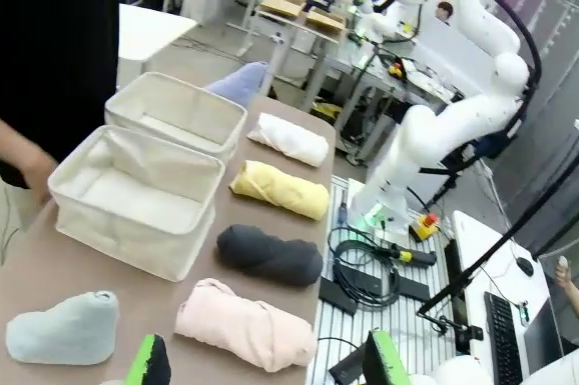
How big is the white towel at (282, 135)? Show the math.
Real span: about 20.7 cm
Edge pixels: (257, 124), (326, 156)
Span in the image = sqrt((326 - 257)^2 + (156 - 124)^2) = 76 px
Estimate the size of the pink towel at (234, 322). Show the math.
Real span: about 23.3 cm
Edge pixels: (186, 302), (313, 355)
Span in the image = sqrt((313 - 186)^2 + (355 - 302)^2) = 138 px
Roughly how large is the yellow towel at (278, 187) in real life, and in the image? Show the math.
Real span: about 22.0 cm
Edge pixels: (237, 174), (328, 204)
Span in the image = sqrt((328 - 237)^2 + (204 - 174)^2) = 96 px
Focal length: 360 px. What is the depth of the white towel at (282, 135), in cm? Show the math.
Distance = focal length * real span / span in the image = 360 * 20.7 / 76 = 98.1 cm
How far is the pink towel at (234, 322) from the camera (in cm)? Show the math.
Distance = focal length * real span / span in the image = 360 * 23.3 / 138 = 60.8 cm
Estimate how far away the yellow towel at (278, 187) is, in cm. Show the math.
Distance = focal length * real span / span in the image = 360 * 22.0 / 96 = 82.5 cm
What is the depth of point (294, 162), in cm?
97.9
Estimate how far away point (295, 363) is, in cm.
60.4
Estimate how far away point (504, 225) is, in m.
3.134
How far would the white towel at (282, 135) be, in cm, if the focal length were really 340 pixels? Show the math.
Distance = focal length * real span / span in the image = 340 * 20.7 / 76 = 92.6 cm
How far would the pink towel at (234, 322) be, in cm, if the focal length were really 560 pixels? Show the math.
Distance = focal length * real span / span in the image = 560 * 23.3 / 138 = 94.6 cm
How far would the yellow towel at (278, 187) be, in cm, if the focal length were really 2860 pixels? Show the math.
Distance = focal length * real span / span in the image = 2860 * 22.0 / 96 = 655.4 cm
